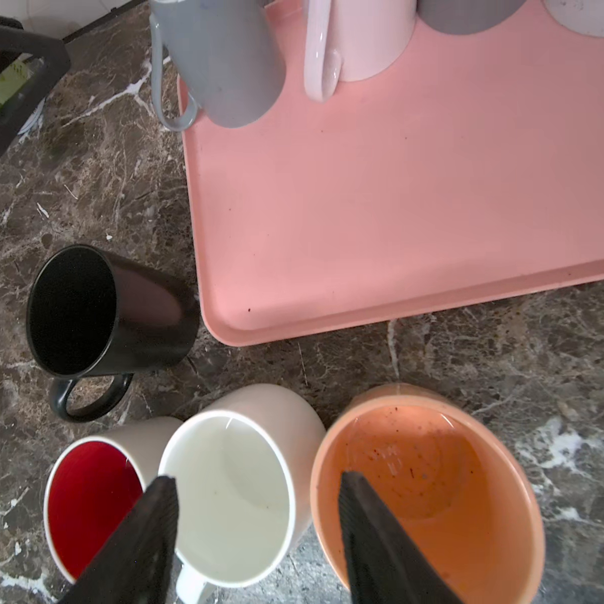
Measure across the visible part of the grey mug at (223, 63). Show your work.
Real size ≈ 10.5 cm
Edge pixels: (151, 66), (284, 62)
Size in pixels = √((284 - 151)² + (66 - 62)²) = 133 px
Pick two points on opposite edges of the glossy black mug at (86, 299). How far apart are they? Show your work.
Real size ≈ 9.3 cm
Edge pixels: (54, 254), (138, 371)
Size in pixels = √((138 - 54)² + (371 - 254)²) = 144 px
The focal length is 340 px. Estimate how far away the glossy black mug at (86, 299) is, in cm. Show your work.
Depth = focal length · real size / size in pixels = 340 · 9.3 / 144 = 22.0 cm
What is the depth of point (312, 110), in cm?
27.9
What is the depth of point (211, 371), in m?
0.283
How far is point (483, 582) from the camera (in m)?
0.144
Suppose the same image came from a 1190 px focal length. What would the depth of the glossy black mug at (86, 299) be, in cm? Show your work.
Depth = focal length · real size / size in pixels = 1190 · 9.3 / 144 = 76.9 cm
